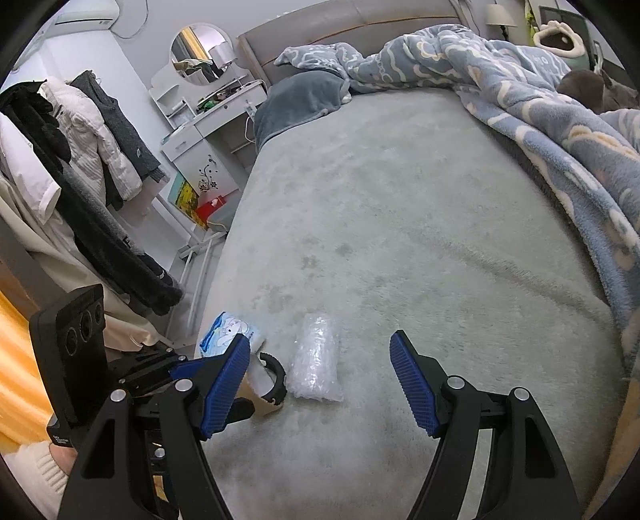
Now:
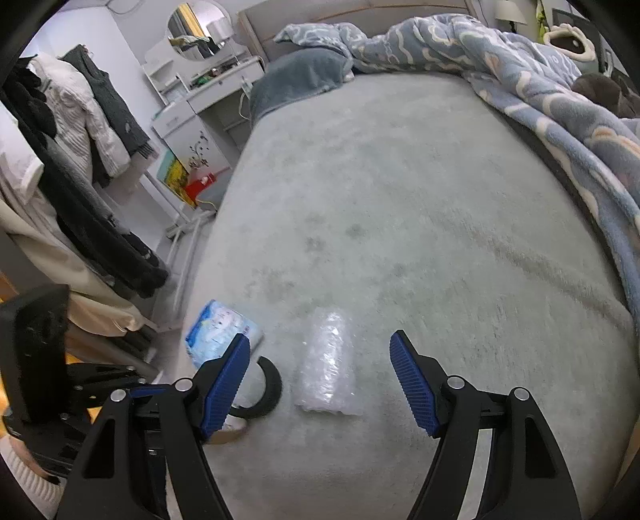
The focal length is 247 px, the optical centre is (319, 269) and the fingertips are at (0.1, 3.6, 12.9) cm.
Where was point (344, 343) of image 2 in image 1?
[327, 340]
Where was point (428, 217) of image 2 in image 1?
[407, 234]
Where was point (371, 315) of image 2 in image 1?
[354, 320]
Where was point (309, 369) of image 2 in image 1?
[298, 362]
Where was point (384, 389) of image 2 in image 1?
[363, 379]
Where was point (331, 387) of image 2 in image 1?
[314, 375]
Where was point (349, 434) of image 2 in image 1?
[334, 419]
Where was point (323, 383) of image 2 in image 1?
[308, 372]
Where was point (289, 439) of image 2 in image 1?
[284, 425]
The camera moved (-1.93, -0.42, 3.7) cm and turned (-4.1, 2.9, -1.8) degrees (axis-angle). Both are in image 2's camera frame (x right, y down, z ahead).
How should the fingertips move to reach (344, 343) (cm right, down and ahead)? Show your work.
Match in image 1: (327, 340)
Lens distortion: small
Without the rotation = (327, 340) rotated by (4.1, -2.9, 1.8) degrees = (313, 321)
Disparity in x = 313 − 344 = -31 px
Pixels from centre = 313 − 319 = -6 px
Depth = (focal length × move right − pixels from centre × move ahead) / disparity = (247 × (-1.93) − (-6) × 3.7) / (-31) = (-476.71 − (-22.2)) / (-31) = -454.51 / (-31) = 14.7 cm
Right of the camera ≈ 1.6 cm
Down from the camera ≈ 4.6 cm
Offset = (right, down, depth) − fingertips = (1.6, 4.6, 14.7) − (0.1, 3.6, 12.9) = (1.5, 1.0, 1.8) cm
Is that point where the fingertips would close? maybe
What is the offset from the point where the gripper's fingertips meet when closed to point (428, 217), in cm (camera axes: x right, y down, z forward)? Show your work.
Match in image 1: (407, 234)
Lens distortion: too large to triangulate
Depth by eye ≈ 20.3 cm
Right of the camera ≈ 9.8 cm
Down from the camera ≈ -4.7 cm
Offset = (right, down, depth) − fingertips = (9.8, -4.7, 20.3) − (0.1, 3.6, 12.9) = (9.7, -8.3, 7.4) cm
Is that point where the fingertips would close? no
